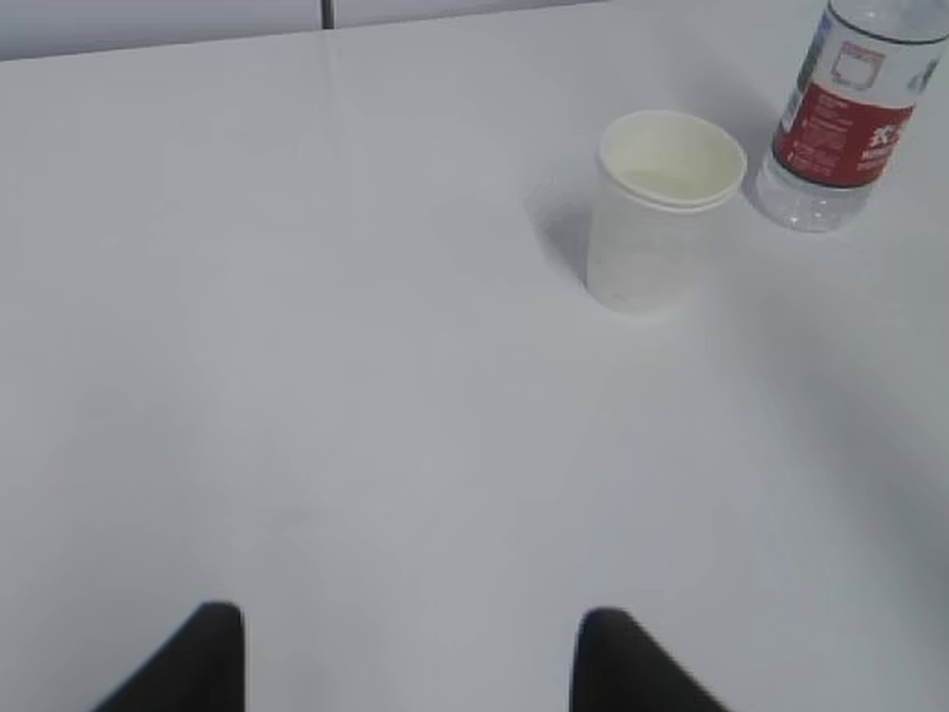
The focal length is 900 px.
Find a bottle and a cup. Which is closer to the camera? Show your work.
Bottle: at (845, 114), depth ≈ 47.4 cm
Cup: at (658, 210), depth ≈ 42.2 cm
Compare the depths: 42.2 < 47.4
Closer to the camera: cup
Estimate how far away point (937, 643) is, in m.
0.366
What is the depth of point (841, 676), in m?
0.356
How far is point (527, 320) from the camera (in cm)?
48.6
